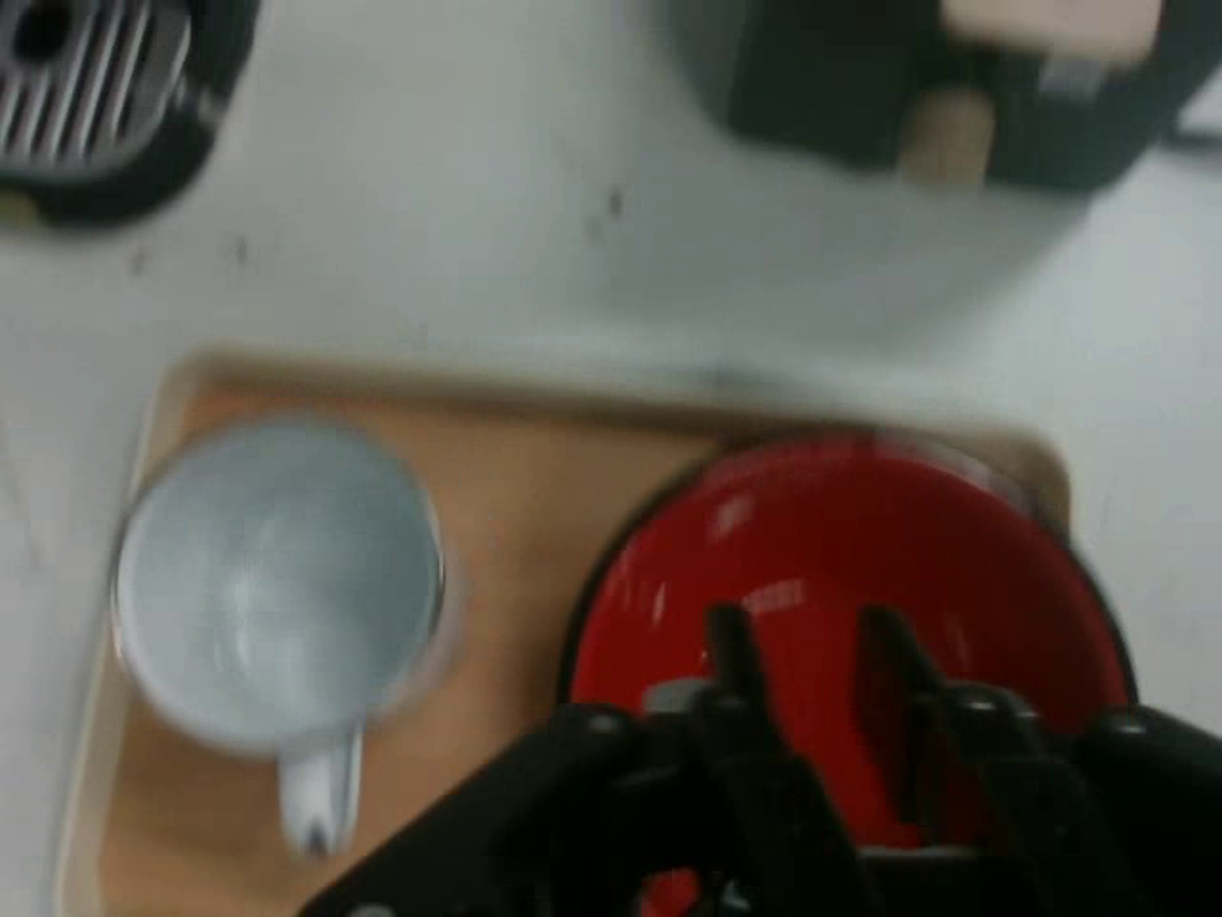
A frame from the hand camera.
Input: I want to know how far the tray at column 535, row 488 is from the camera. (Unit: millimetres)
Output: About 392 millimetres from the camera.
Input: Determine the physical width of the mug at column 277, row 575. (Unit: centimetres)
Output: 8.3 centimetres wide.
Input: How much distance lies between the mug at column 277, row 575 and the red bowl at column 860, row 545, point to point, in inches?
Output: Roughly 7.0 inches.
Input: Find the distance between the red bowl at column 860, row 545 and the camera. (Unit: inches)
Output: It's about 14.2 inches away.
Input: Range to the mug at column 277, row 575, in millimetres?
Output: 342 millimetres.
